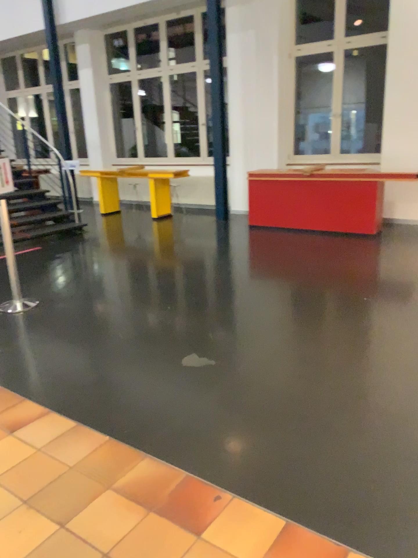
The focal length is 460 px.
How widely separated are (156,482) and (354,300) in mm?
2641

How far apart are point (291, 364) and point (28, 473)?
1.69m

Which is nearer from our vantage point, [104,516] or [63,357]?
[104,516]

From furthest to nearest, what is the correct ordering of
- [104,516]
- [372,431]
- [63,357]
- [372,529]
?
[63,357] → [372,431] → [104,516] → [372,529]

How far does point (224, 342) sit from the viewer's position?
11.1 ft

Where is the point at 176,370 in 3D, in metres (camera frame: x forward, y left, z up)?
(3.00, 0.21, -0.64)

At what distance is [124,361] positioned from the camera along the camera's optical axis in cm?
315

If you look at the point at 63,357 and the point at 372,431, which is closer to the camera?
the point at 372,431

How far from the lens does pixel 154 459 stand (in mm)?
2172

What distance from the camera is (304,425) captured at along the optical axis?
237 cm

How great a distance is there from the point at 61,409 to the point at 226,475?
1.09 metres

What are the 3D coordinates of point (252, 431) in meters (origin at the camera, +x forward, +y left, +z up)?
(2.33, -0.23, -0.81)

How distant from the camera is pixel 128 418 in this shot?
2.50 meters

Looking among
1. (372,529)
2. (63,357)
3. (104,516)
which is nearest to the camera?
(372,529)

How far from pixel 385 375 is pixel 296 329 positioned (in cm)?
87

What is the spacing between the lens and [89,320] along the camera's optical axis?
3.89 meters

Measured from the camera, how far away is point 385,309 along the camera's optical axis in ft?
12.6

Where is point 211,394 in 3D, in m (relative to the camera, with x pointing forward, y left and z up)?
(2.70, -0.02, -0.72)

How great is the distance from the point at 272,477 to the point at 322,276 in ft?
9.85

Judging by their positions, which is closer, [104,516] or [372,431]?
[104,516]

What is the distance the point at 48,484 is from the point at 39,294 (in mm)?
2814

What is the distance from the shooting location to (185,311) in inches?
157

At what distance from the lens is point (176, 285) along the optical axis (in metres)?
4.66
